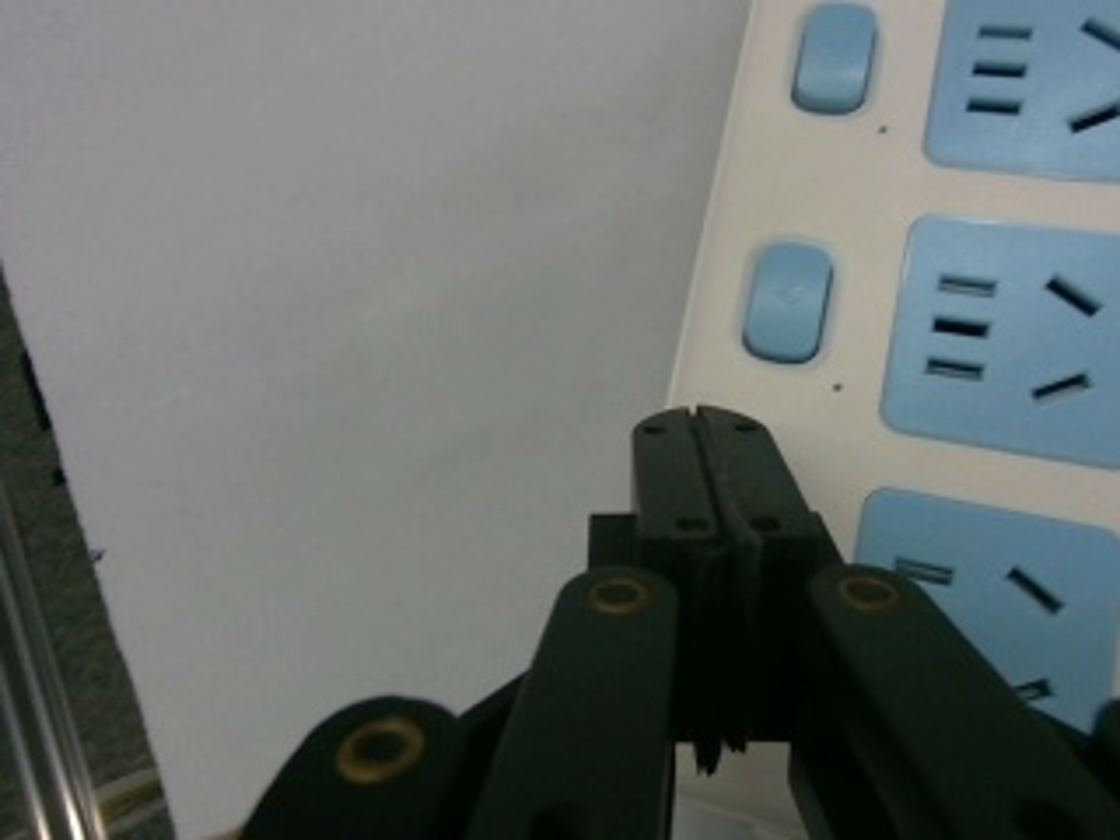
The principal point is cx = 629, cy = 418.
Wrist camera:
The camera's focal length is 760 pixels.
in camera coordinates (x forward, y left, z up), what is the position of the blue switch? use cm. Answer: 11.4, -2.3, 1.7
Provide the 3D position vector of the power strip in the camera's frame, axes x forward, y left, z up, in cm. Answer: 10.8, -5.4, 1.3
